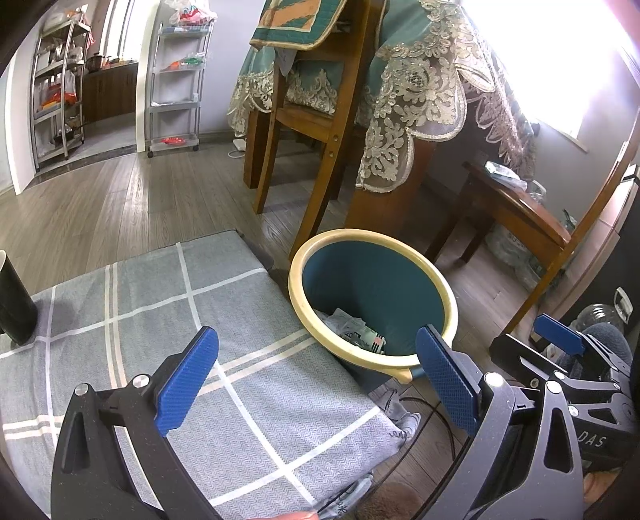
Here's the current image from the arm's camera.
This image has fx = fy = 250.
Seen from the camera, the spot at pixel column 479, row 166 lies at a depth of 53.7 centimeters.
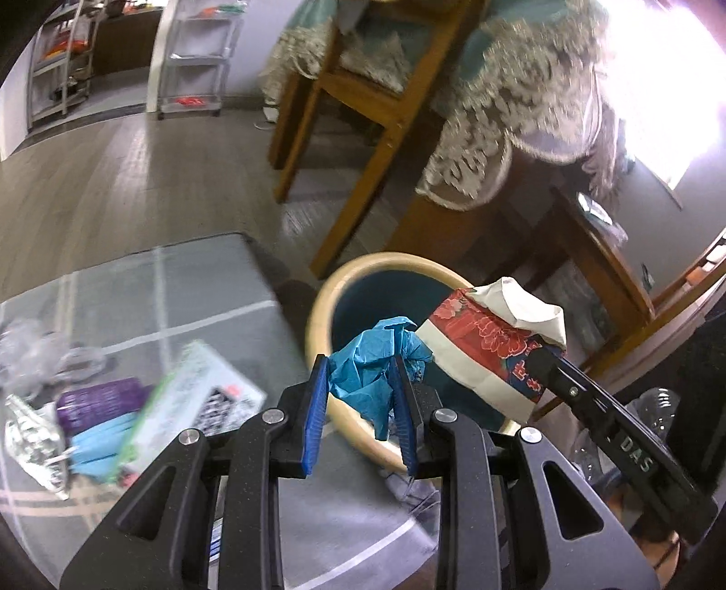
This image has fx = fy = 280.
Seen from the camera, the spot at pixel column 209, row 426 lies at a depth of 15.2 centimeters.
